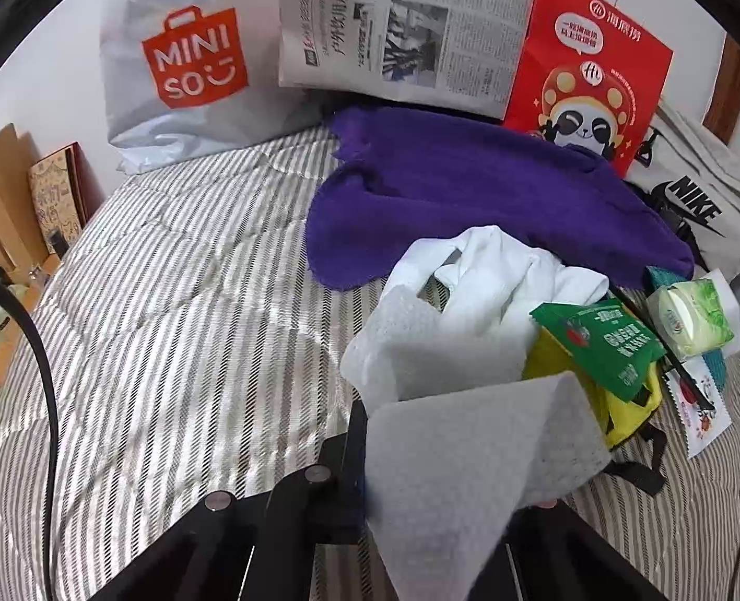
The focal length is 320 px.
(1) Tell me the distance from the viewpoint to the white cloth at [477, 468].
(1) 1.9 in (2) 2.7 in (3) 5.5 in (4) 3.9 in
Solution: (2)
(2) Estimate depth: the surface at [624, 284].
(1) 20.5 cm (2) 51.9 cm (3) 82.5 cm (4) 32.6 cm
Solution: (1)
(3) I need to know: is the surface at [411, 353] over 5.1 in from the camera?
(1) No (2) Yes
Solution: (1)
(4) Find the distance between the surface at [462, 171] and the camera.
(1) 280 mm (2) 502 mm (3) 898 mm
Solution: (1)
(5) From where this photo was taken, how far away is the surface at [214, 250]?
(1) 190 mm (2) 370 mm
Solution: (1)
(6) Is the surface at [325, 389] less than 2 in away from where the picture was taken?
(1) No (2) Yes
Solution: (1)
